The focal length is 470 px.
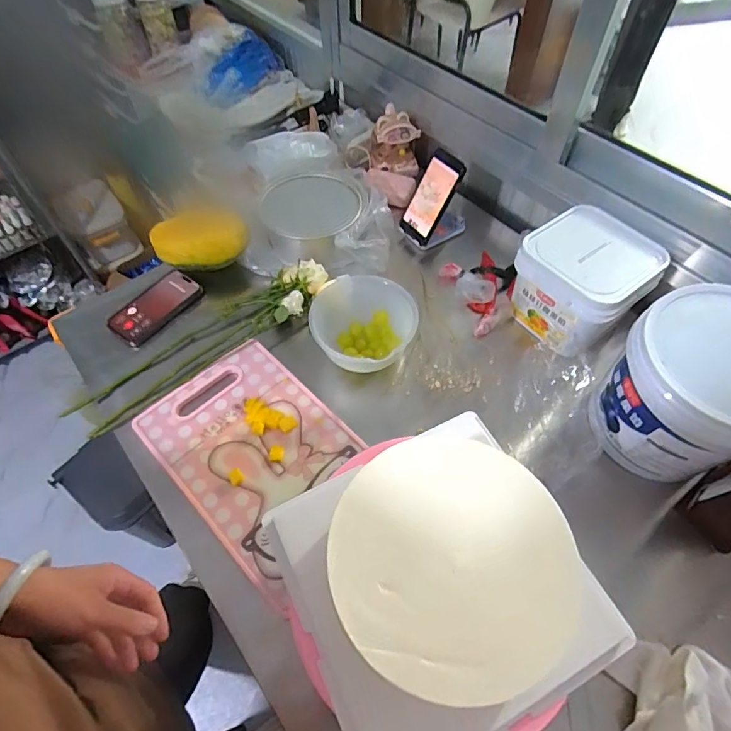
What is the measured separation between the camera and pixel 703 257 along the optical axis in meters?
0.73

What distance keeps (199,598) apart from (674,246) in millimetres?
1201

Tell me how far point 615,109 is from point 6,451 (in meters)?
2.82

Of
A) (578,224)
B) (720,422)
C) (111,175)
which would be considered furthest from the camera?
(111,175)

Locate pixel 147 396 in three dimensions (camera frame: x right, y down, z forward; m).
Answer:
(-0.340, 0.049, 0.727)

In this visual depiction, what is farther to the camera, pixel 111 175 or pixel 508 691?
pixel 111 175

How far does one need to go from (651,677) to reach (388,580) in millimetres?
354

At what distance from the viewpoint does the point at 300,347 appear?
2.620ft

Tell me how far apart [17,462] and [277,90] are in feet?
4.34

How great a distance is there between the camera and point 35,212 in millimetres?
1380

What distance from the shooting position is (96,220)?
63.07 inches

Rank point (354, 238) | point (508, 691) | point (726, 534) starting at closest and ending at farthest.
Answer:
1. point (508, 691)
2. point (726, 534)
3. point (354, 238)

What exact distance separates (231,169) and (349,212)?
29.2 cm

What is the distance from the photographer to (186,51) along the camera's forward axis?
1.21 meters

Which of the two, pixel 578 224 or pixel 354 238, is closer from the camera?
pixel 578 224

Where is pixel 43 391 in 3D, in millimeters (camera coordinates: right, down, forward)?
(-969, 80, 1402)

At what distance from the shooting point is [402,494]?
1.297ft

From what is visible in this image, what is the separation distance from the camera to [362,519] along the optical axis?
39.1 cm

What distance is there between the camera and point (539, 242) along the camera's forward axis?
70.4 cm

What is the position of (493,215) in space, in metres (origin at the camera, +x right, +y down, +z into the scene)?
(0.268, -0.314, 0.980)

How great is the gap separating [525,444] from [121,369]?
0.63 metres

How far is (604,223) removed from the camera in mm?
715

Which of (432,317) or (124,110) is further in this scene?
(124,110)
